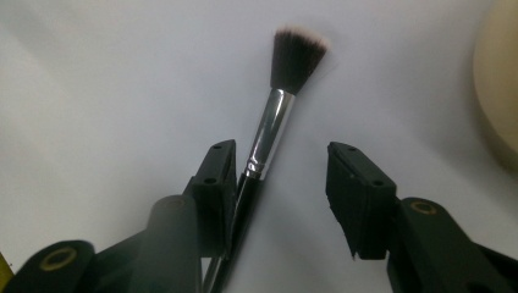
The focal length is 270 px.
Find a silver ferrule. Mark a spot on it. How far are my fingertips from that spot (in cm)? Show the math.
Where the fingertips would meet: pixel (279, 161), depth ~ 11.2 cm
Silver ferrule: pixel (281, 99), depth ~ 12.9 cm
Ahead = object depth - fingertip depth = 12.9 - 11.2 = 1.7 cm
Right of the fingertips ~ 0.2 cm
Down from the fingertips ~ -2.9 cm
Distance = sqrt(ahead**2 + right**2 + down**2) = sqrt(1.7**2 + 0.2**2 + (-2.9)**2) = 3.4 cm
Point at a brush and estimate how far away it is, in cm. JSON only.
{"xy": [299, 45], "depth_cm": 12.1}
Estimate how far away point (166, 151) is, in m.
0.159
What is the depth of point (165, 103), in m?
0.158
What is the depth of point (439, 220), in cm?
6.0
